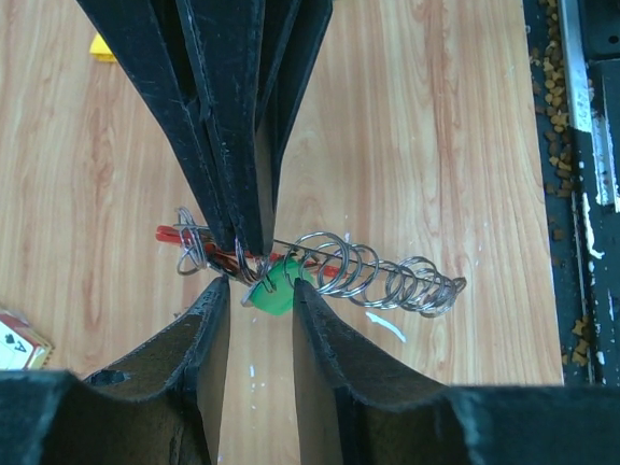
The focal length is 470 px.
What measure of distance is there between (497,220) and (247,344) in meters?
0.206

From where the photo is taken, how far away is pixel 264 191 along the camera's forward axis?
121mm

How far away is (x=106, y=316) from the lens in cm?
38.9

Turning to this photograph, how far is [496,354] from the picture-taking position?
32.5 cm

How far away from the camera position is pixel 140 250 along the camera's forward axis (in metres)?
0.395

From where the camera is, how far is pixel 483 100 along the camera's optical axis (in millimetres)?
363

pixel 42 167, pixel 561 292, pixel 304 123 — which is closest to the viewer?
pixel 561 292

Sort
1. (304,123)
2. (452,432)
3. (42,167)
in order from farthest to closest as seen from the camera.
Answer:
(42,167) > (304,123) > (452,432)

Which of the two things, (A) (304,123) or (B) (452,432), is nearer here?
(B) (452,432)

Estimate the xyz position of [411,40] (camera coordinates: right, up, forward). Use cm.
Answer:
(8.1, 15.5, 38.4)

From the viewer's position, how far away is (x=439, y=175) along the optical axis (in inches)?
14.08

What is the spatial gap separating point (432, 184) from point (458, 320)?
10.0 cm

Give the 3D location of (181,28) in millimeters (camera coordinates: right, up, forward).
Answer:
(-26, 41, 92)

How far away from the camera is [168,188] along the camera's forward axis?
40.1 centimetres

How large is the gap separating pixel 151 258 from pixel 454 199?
250 millimetres

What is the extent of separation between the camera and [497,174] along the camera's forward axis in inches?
13.78

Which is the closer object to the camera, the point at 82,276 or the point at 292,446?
the point at 292,446

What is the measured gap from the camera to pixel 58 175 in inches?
16.88

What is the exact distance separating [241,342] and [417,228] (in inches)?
6.28

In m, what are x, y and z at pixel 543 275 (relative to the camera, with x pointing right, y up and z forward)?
(0.157, -0.029, 0.331)

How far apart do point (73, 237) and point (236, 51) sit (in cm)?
38.2

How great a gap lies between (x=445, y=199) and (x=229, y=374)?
21.0 cm
